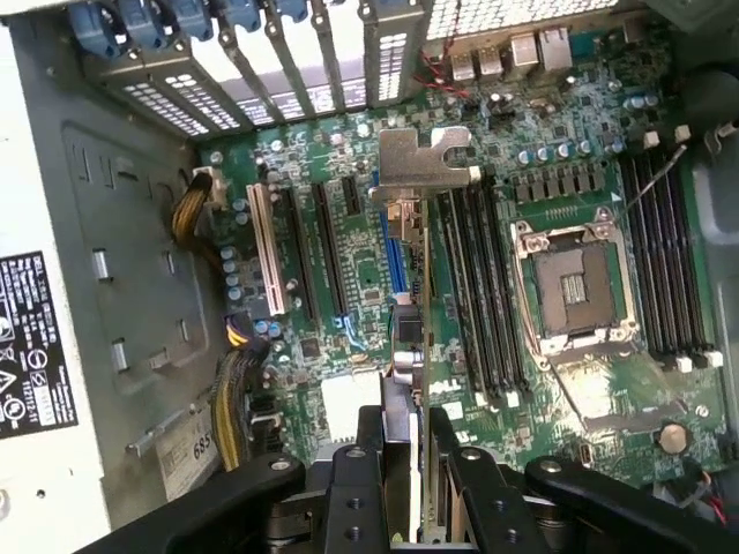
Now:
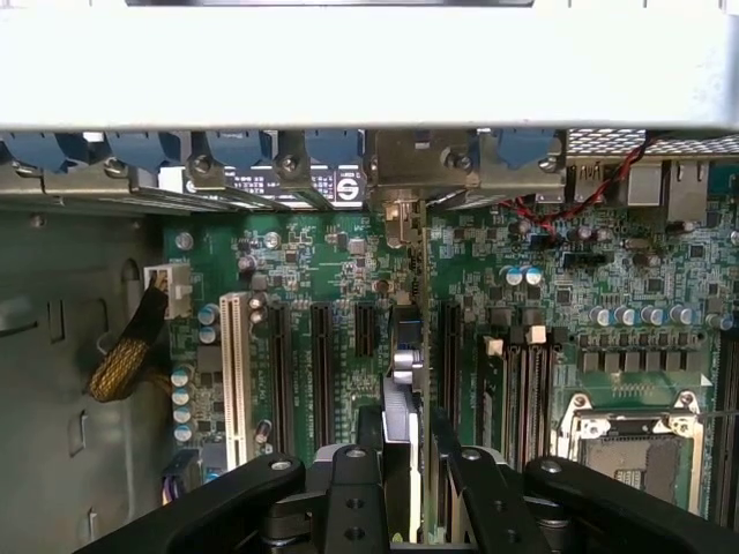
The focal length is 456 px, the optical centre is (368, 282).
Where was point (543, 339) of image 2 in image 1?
[479, 175]
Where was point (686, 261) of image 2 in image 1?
[580, 109]
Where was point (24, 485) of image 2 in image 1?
[144, 273]
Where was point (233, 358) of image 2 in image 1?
[262, 228]
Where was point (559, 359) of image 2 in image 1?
[500, 198]
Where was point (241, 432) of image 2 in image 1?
[276, 283]
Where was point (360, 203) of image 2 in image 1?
[335, 109]
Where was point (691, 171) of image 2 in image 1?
[554, 34]
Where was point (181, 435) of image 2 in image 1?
[234, 295]
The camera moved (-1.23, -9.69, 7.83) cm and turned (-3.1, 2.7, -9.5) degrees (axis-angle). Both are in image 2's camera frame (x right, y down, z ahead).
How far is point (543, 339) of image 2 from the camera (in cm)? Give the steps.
In image 1: (479, 175)
Lens distortion: small
Corrected for the turn = (479, 175) rotated by (3.1, -2.7, 9.5) degrees = (476, 168)
Shift in y = 168 - 339 = -171 px
Pixels from centre = 168 - 282 = -114 px
Depth = (focal length · move down - pixels from centre · move ahead) / shift = (456 · (-9.69) - (-114) · 7.83) / (-171) = (-4418.64 - (-892.62)) / (-171) = -3526.02 / (-171) = 20.6 cm
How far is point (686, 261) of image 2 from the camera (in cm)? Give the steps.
In image 1: (580, 109)
Lens distortion: small
Corrected for the turn = (580, 109) rotated by (3.1, -2.7, 9.5) degrees = (586, 120)
Shift in y = 120 - 261 = -141 px
Pixels from centre = 120 - 282 = -162 px
Depth = (focal length · move down - pixels from centre · move ahead) / shift = (456 · (-9.69) - (-162) · 7.83) / (-141) = (-4418.64 - (-1268.46)) / (-141) = -3150.18 / (-141) = 22.3 cm
